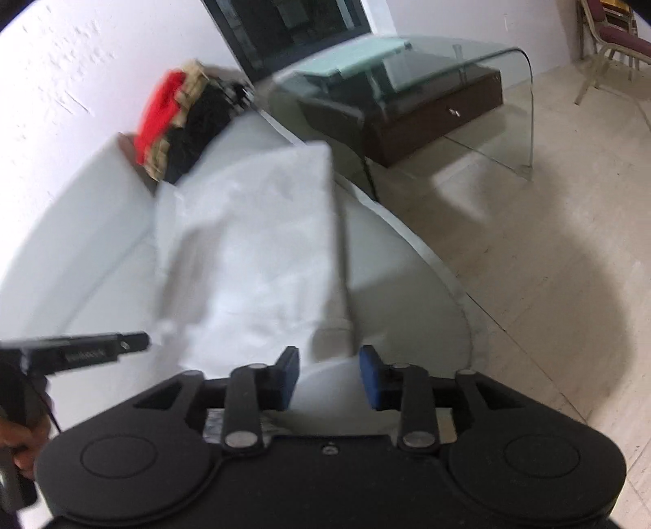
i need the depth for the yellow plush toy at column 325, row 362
No yellow plush toy in view, so I can't say.
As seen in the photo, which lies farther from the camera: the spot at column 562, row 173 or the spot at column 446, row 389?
The spot at column 562, row 173 is farther.
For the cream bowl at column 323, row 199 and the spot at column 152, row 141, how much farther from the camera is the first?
I can't find the cream bowl in this picture.
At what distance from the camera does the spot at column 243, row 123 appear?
The depth is 51.0cm.
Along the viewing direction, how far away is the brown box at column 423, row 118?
Close to 51.6cm.
